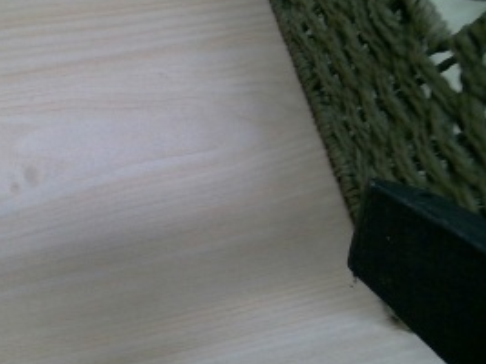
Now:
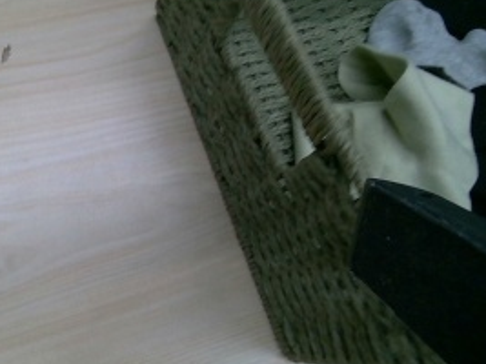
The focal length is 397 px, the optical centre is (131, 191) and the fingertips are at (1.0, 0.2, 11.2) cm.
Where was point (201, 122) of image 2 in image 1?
[288, 16]
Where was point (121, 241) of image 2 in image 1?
[176, 158]
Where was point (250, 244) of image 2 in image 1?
[352, 172]
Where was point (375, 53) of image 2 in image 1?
out of view
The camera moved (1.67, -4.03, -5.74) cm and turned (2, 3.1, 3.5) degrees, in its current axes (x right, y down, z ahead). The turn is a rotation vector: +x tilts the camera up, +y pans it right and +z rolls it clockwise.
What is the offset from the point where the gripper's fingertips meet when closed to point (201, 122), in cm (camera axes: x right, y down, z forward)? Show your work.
Same point in image 1: (288, 16)
Lens distortion: small
Corrected for the turn = (288, 16) rotated by (-2, -3.1, -3.5) degrees = (251, 27)
Parallax in y = 27 - 122 = -95 px
Pixels from centre = 27 - 191 = -164 px
Depth = (focal length × move down - pixels from centre × move ahead) / parallax = (397 × (-4.03) - (-164) × (-5.74)) / (-95) = (-1599.91 - 941.36) / (-95) = -2541.27 / (-95) = 26.8 cm
Right of the camera = (x - centre x) × depth / focal length = (201 - 131) × 26.8 / 397 = 4.7 cm
Down from the camera = (y - centre y) × depth / focal length = (122 - 191) × 26.8 / 397 = -4.7 cm
From the fingertips = (right, down, depth) - fingertips = (4.7, -4.7, 26.8) - (1.0, 0.2, 11.2) = (3.7, -4.9, 15.6) cm
Between the fingers? no
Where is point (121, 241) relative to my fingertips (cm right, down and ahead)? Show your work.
Same point in image 1: (176, 158)
Lens distortion: small
Corrected for the turn = (176, 158) rotated by (-2, -3.1, -3.5) degrees = (153, 170)
Parallax in y = 170 - 241 = -71 px
Pixels from centre = 170 - 191 = -21 px
Depth = (focal length × move down - pixels from centre × move ahead) / parallax = (397 × (-4.03) - (-21) × (-5.74)) / (-71) = (-1599.91 - 120.54) / (-71) = -1720.45 / (-71) = 24.2 cm
Right of the camera = (x - centre x) × depth / focal length = (121 - 131) × 24.2 / 397 = -0.6 cm
Down from the camera = (y - centre y) × depth / focal length = (241 - 191) × 24.2 / 397 = 3.0 cm
From the fingertips = (right, down, depth) - fingertips = (-0.6, 3.0, 24.2) - (1.0, 0.2, 11.2) = (-1.6, 2.8, 13.0) cm
Between the fingers? no
